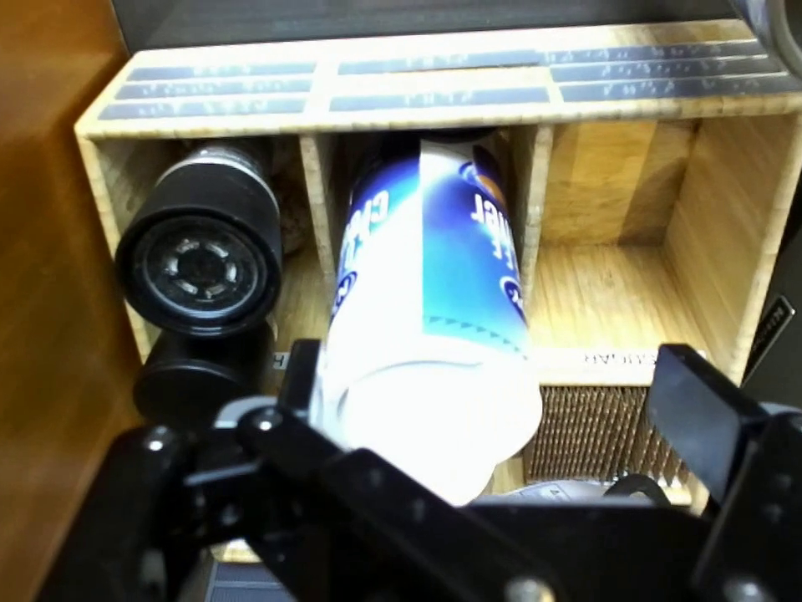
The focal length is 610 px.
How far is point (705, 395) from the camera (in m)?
0.137
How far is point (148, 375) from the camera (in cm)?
26.0
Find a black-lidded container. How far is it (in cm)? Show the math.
Location: (200, 253)
Endpoints: (189, 155), (206, 337)
Span in the image = √((206 - 189)² + (337 - 155)²) = 183 px
True span ≈ 7.2 cm
Depth = focal length × true span / span in the image = 610 × 7.2 / 183 = 24.0 cm
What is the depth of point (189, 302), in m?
0.237
